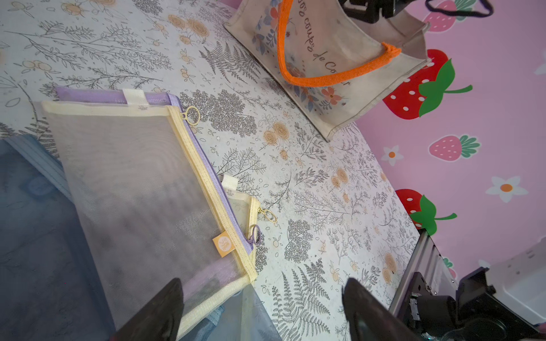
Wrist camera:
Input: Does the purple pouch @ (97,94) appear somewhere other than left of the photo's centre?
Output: no
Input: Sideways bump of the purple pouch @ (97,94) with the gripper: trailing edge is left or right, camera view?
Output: right
